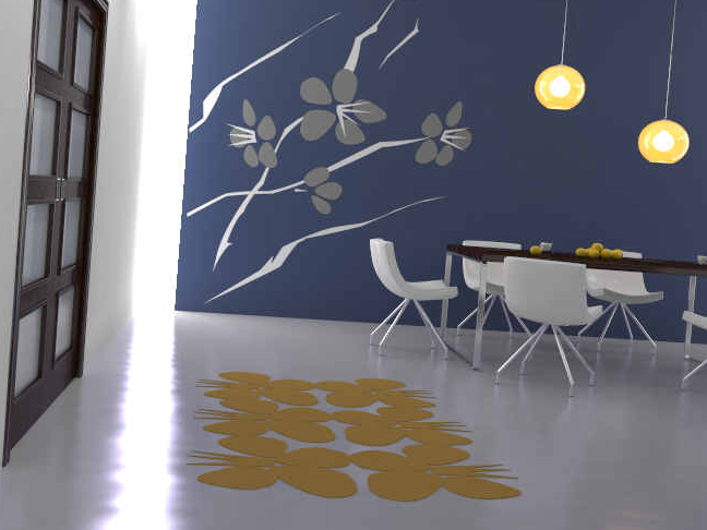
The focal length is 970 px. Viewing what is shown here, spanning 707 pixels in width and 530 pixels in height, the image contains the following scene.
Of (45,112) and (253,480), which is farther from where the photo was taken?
(45,112)

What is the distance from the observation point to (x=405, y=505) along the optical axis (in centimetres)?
356

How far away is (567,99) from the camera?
22.6 ft

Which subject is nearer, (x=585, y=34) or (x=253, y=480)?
(x=253, y=480)

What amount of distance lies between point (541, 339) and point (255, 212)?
106 inches

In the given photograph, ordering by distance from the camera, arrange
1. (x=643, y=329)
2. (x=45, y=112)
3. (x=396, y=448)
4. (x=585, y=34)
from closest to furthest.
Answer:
(x=45, y=112), (x=396, y=448), (x=643, y=329), (x=585, y=34)

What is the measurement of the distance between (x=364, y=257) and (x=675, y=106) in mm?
3130

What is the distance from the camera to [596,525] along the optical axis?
11.5 feet

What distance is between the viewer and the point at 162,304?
28.3 feet

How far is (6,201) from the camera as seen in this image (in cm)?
334

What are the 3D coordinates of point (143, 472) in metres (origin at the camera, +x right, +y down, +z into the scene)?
(-0.79, 0.78, 3.69)

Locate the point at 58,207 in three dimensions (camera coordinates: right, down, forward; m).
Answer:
(-1.35, -0.26, 4.41)

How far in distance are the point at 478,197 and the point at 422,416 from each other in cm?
386

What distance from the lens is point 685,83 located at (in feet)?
28.5

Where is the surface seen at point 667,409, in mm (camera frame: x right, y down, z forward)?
(1833, 843, 5721)

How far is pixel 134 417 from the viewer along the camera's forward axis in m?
4.53

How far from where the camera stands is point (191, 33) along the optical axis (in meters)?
8.45

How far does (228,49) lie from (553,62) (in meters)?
2.87

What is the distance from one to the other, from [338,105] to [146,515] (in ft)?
18.4

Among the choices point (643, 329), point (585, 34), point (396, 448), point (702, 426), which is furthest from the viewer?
point (585, 34)

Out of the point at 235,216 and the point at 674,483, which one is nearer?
the point at 674,483

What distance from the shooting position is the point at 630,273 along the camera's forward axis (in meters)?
8.30

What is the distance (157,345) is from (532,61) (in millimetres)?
4224
